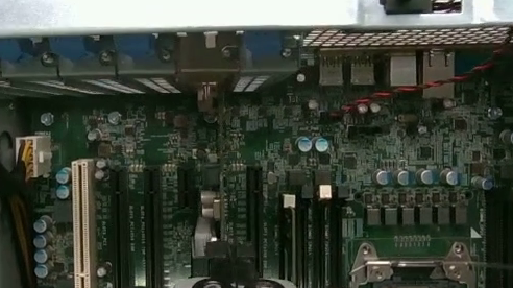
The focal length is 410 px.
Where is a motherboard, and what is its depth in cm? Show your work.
Position in the image: (375, 195)
Edge pixels: (34, 191), (510, 197)
Size in the image = √((510 - 34)² + (197 - 191)²) = 476 px
Actual size ≈ 28.2 cm
Depth = focal length × actual size / size in the image = 410 × 28.2 / 476 = 24.3 cm
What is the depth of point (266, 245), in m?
0.249
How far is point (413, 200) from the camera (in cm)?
24.7
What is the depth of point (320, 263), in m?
0.247
